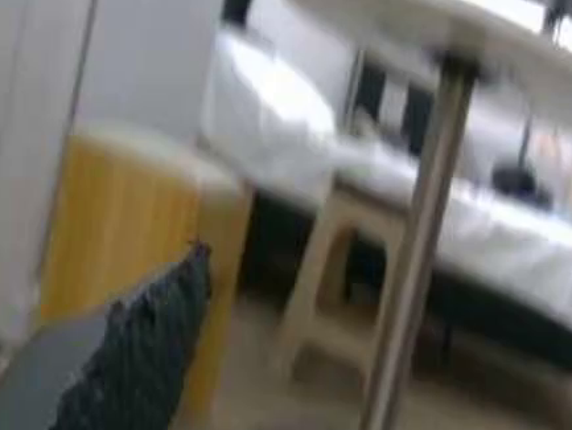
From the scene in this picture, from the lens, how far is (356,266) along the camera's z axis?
2262 mm

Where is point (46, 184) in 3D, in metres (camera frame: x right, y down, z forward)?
(-0.434, -0.039, 1.328)

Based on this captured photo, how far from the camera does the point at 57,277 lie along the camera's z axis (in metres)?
1.145

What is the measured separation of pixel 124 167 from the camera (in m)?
1.134

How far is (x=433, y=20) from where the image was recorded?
1030mm

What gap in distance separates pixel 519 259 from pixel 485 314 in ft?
0.687

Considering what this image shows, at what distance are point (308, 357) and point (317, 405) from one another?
33.6 centimetres

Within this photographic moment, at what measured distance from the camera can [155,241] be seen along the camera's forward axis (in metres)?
1.150

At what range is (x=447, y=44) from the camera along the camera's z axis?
112.6 centimetres

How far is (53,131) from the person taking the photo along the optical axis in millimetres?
1321

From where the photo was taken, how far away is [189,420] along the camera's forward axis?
138.6 cm

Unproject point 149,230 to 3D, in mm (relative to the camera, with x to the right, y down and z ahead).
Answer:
(-219, 22, 1148)

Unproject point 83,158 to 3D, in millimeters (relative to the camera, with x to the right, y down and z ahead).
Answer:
(-314, -65, 1128)

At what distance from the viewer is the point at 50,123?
4.338ft
